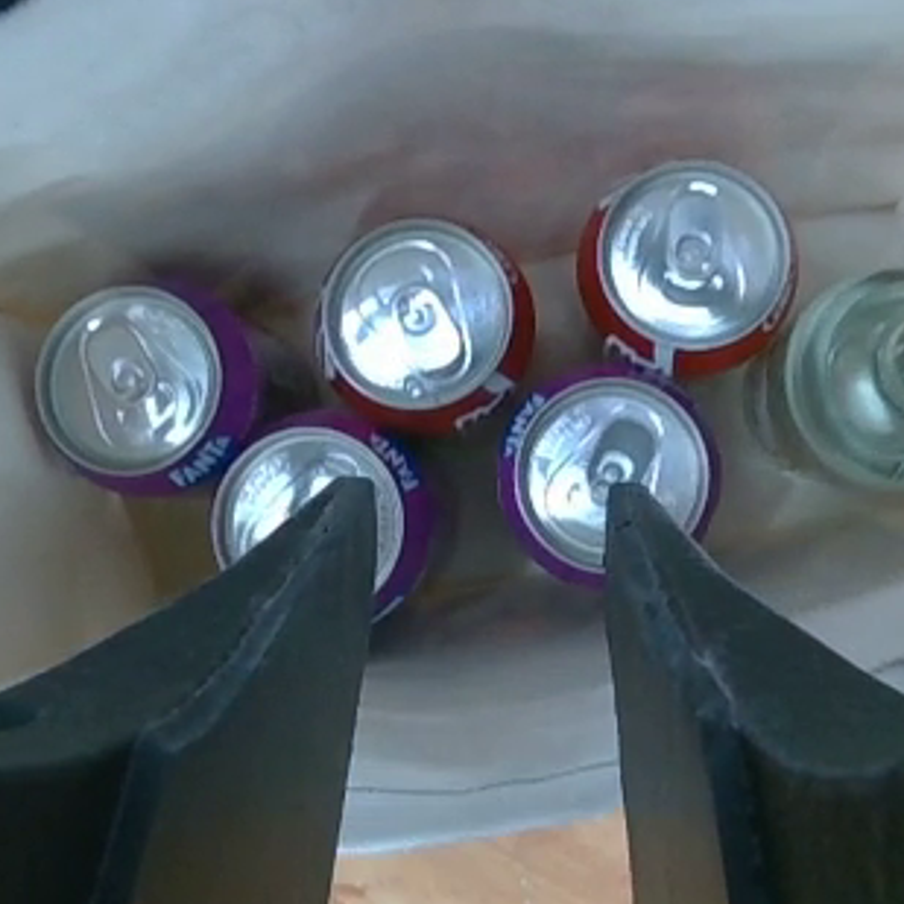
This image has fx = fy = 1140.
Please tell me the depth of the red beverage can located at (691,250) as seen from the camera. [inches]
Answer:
Approximately 13 inches.
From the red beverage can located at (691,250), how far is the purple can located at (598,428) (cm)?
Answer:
Close to 6 centimeters.
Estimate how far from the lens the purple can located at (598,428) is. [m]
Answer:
It's roughly 0.32 meters from the lens.
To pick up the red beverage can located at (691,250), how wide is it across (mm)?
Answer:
About 62 millimeters across.
